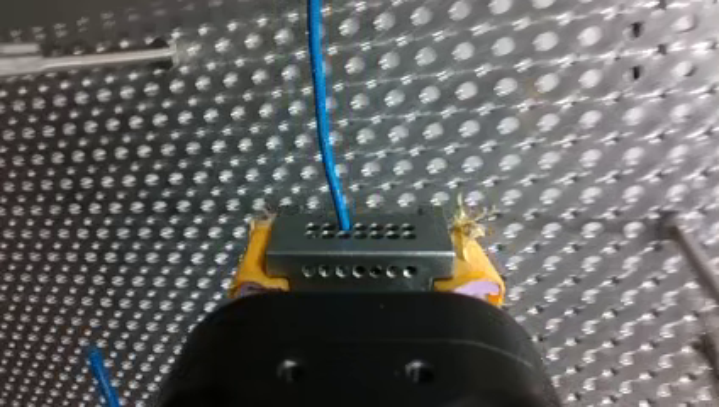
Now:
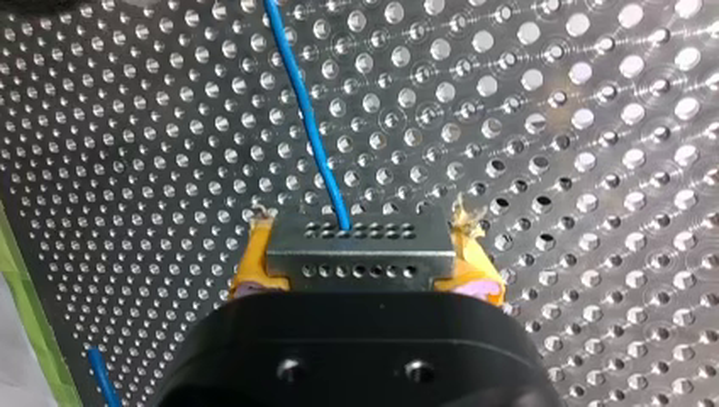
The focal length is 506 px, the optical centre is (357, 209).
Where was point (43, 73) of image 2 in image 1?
out of view
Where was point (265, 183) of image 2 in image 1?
[132, 323]
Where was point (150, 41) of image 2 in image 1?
[42, 217]
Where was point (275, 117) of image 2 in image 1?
[138, 280]
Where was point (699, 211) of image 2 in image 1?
hidden
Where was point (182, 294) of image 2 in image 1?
[69, 395]
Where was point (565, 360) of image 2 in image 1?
out of view
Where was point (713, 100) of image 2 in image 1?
hidden
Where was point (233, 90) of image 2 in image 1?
[106, 259]
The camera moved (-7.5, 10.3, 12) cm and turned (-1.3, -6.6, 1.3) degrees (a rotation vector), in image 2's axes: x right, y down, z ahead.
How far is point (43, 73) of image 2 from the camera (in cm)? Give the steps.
In image 1: out of view, so can't triangulate
Depth ~ 35.7 cm
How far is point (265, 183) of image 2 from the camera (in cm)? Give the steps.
In image 1: (132, 323)
Lens distortion: small
With the camera's turn undone = (132, 323) rotated by (1.3, 6.6, -1.3) degrees = (202, 311)
Shift in y = 311 - 183 = 128 px
Pixels from centre = 311 - 209 = 102 px
Depth = (focal length * move down - pixels from centre * move ahead) / shift = (506 * 10.3 - 102 * 12) / 128 = (5211.8 - 1224) / 128 = 3987.8 / 128 = 31.2 cm
